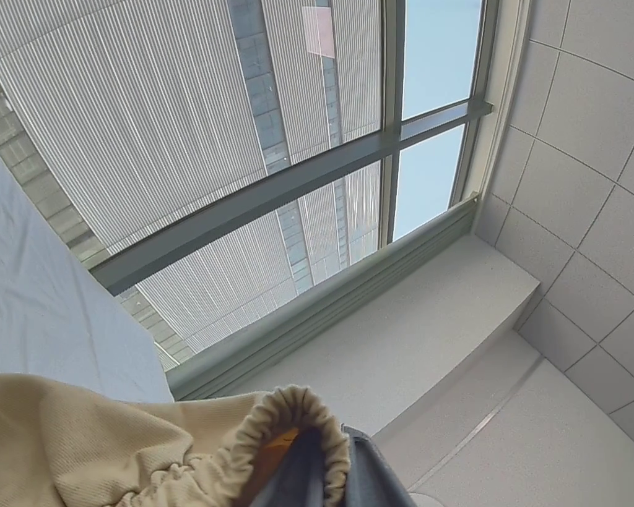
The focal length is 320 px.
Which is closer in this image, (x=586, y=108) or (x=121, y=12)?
(x=121, y=12)

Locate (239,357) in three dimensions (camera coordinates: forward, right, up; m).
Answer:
(1.769, -0.446, -0.595)

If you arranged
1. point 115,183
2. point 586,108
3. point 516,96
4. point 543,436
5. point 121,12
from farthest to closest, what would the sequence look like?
1. point 543,436
2. point 516,96
3. point 586,108
4. point 115,183
5. point 121,12

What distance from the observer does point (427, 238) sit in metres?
2.319

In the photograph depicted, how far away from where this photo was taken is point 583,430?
2.052 m

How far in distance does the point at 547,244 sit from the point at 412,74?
158.9 centimetres

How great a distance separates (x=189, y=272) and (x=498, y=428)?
2596mm

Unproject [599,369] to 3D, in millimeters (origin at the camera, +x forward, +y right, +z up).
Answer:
(2038, 2381, -965)

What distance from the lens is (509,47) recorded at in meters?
1.639

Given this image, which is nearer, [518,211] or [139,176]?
[139,176]

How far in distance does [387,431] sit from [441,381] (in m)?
0.489

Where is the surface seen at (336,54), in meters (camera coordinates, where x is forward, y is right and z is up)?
(1.315, 0.084, 0.900)

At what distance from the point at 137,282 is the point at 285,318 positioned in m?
0.862

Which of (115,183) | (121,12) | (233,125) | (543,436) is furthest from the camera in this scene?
(543,436)

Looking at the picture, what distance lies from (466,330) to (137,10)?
8.115 ft

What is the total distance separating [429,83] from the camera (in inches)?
68.33

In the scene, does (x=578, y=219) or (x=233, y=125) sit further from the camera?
(x=578, y=219)

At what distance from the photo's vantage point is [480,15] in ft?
5.247

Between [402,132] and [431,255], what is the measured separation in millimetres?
1132

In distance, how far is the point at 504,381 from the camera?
2438 mm

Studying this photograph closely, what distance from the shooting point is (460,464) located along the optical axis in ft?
6.719

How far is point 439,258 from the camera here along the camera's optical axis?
99.84 inches

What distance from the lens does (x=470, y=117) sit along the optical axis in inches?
76.59
